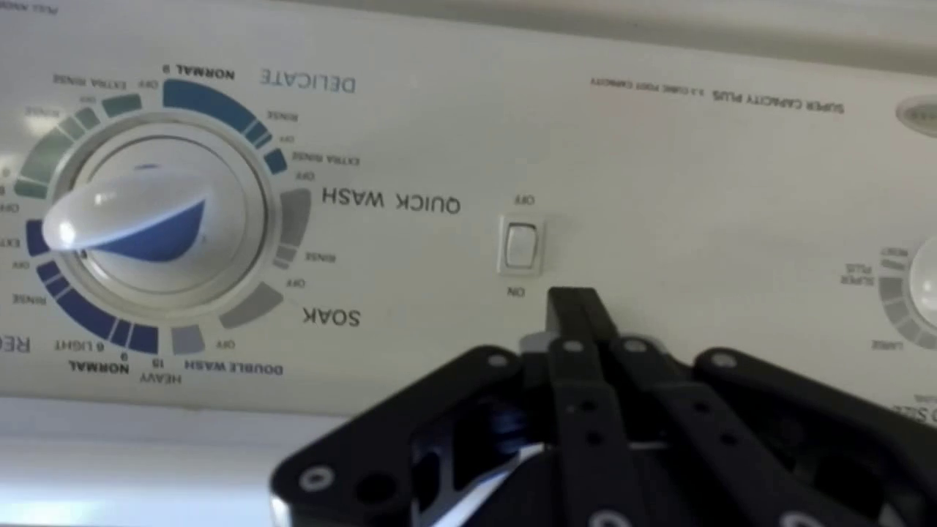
Operator: Could a parallel gripper set to 3 cm close around the large cycle dial seen at (x=157, y=216)?
Robot: No
Operator: Tell me: the small white rocker switch seen at (x=520, y=244) or the large cycle dial seen at (x=157, y=216), which is nearer the camera?
Robot: The large cycle dial
Operator: Between the small white rocker switch seen at (x=520, y=244) and the large cycle dial seen at (x=157, y=216), what's the distance? I need it in centimeters. No need to be exact.
Robot: 11 cm
